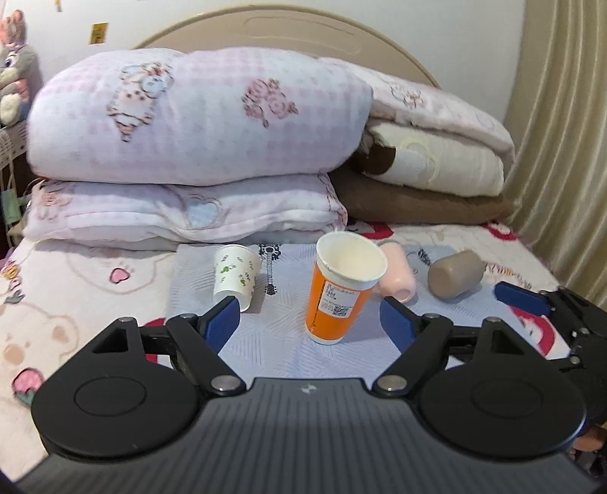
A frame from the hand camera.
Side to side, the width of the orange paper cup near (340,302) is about 68 millimetres.
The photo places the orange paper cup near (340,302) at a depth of 309 millimetres.
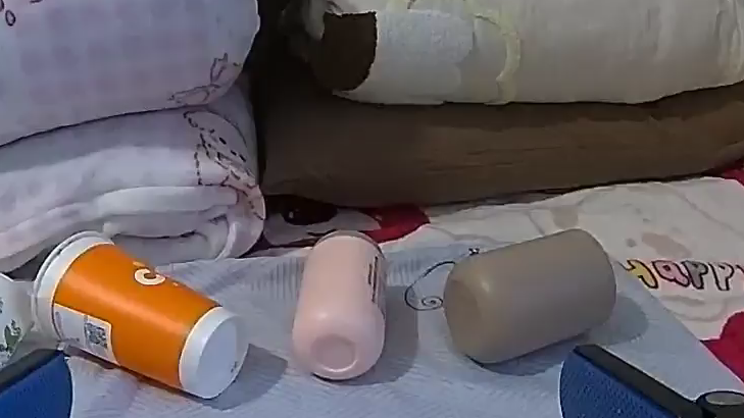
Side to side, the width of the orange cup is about 67 millimetres.
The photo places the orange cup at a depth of 487 millimetres.
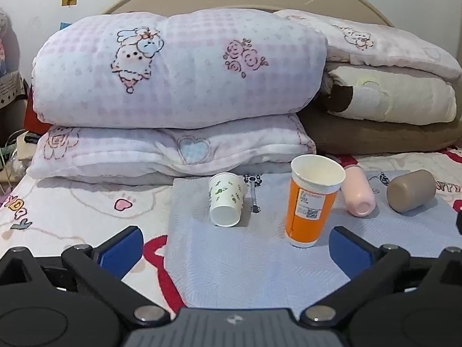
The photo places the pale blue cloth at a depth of 427 millimetres.
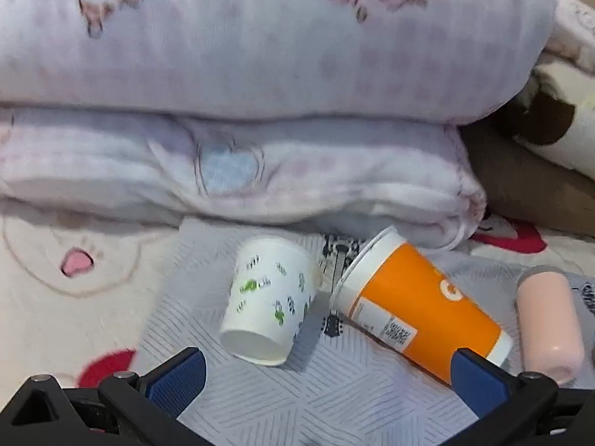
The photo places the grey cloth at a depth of 281 millimetres.
